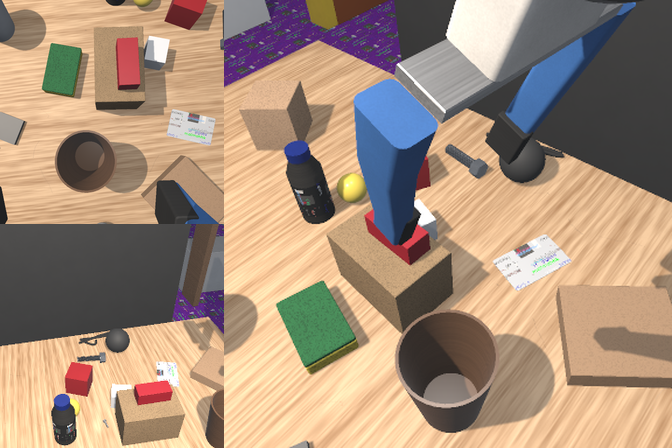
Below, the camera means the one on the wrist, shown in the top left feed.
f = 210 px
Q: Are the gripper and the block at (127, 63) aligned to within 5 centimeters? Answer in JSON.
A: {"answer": false}
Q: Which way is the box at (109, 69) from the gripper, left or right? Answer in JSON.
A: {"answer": "right"}
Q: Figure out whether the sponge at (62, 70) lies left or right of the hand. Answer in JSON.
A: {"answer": "left"}
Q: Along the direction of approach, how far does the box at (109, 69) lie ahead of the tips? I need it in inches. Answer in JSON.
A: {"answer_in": 10.0}
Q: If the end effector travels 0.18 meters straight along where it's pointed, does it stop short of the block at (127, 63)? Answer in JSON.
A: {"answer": true}
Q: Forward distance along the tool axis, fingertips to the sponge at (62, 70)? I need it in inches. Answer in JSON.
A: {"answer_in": 12.5}
